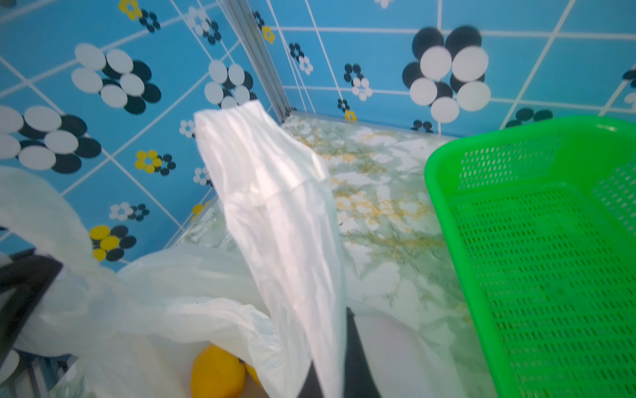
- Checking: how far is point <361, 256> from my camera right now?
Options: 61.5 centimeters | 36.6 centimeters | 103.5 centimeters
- 36.6 centimeters
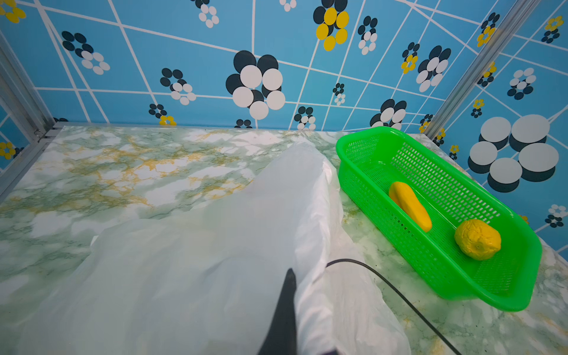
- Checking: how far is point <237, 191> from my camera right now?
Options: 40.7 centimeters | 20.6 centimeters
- 40.7 centimeters
